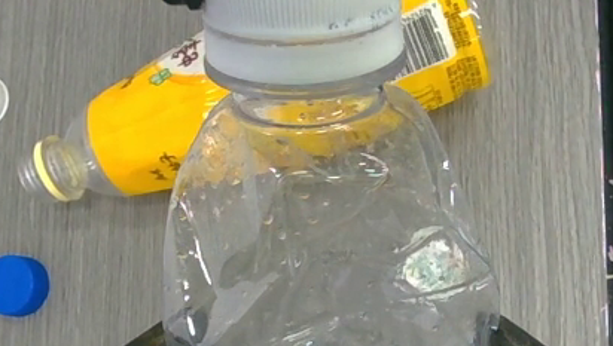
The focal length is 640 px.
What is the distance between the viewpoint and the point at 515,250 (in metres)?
0.284

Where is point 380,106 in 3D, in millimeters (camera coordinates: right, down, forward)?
(12, -10, 101)

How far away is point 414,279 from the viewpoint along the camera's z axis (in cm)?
10.6

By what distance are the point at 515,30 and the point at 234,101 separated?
24.3cm

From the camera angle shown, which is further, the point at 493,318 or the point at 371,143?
the point at 493,318

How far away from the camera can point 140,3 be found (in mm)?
356

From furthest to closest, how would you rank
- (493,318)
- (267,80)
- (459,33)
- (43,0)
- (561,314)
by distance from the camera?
1. (43,0)
2. (561,314)
3. (459,33)
4. (493,318)
5. (267,80)

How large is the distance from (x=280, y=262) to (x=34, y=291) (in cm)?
25.3

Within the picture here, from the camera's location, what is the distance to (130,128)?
281 millimetres

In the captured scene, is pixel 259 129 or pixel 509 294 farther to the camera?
pixel 509 294

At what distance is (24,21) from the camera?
0.367 meters

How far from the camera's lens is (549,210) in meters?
0.286

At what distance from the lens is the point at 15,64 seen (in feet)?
1.186

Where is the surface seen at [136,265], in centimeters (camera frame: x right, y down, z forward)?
(-8.3, 4.6, 31.9)

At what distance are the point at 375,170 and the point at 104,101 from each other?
0.215 meters

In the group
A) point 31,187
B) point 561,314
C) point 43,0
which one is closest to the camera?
point 561,314

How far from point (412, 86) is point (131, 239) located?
158mm

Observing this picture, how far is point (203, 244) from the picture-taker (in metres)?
0.105

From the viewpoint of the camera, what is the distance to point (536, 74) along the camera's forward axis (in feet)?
0.995

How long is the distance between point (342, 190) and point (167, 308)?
0.039 meters

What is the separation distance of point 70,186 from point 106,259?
41mm

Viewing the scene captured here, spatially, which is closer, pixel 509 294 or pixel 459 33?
pixel 459 33

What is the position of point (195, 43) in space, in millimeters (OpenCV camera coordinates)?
(-47, -55, 288)
